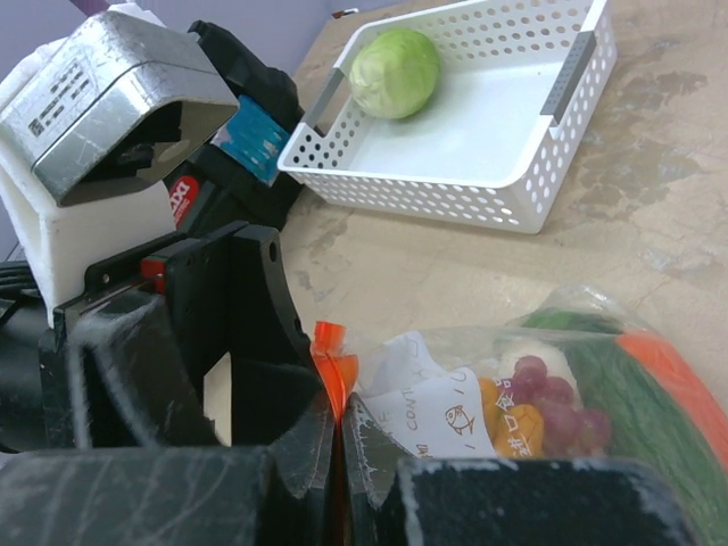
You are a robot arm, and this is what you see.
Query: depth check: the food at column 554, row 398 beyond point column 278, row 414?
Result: yes
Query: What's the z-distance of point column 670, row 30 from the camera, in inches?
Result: 17.3 inches
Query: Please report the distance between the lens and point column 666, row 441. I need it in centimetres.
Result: 26.4 centimetres
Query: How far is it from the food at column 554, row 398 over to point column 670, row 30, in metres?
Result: 0.364 metres
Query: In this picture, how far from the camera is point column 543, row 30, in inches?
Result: 18.3 inches
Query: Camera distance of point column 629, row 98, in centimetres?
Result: 42.9 centimetres
